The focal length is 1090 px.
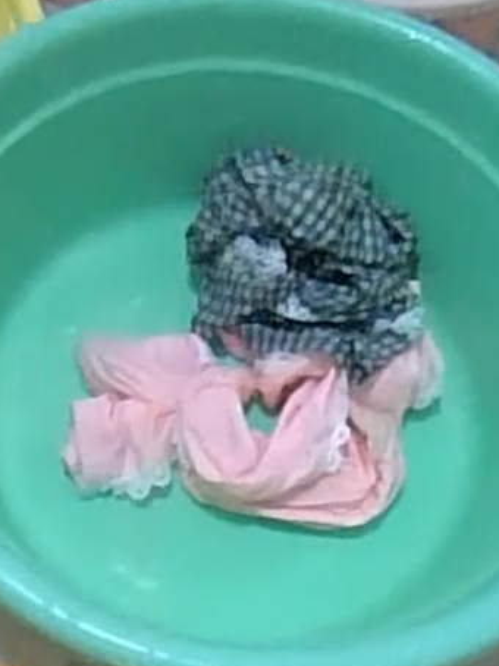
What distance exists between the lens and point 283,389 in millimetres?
641

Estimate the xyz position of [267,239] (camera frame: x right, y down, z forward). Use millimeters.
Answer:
(10, -53, 626)

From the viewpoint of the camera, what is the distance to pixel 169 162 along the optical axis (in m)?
0.70

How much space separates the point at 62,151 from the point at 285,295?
0.17 metres

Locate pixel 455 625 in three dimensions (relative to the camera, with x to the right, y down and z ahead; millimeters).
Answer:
(85, 122, 454)

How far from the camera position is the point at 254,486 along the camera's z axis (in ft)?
1.94

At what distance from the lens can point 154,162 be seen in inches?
27.39

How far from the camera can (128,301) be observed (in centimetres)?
68.7

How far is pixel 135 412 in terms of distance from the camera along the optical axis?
2.027ft

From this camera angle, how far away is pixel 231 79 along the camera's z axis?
64.3 centimetres

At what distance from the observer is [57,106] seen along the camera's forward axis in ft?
2.01

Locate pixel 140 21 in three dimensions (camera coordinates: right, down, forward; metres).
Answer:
(-0.062, -0.175, 0.617)

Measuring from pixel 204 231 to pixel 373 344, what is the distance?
0.12m

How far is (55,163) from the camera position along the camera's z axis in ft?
2.21

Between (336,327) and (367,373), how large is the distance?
1.32 inches

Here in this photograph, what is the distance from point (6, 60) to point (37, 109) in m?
0.03
